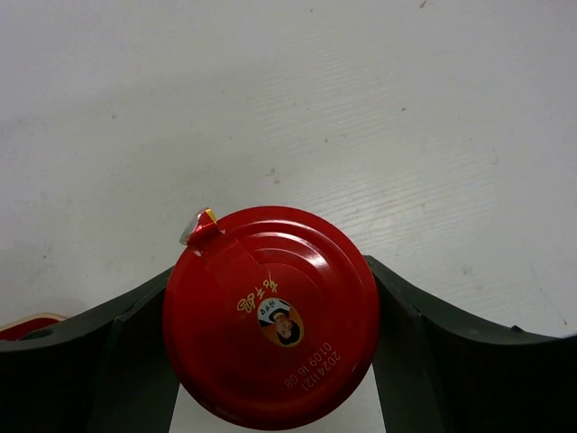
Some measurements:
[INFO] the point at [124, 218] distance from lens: 25 cm
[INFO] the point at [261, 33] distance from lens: 28 cm
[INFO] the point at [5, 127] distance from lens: 27 cm
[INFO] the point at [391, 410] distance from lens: 6 cm
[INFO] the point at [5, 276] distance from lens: 25 cm
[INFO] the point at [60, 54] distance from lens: 28 cm
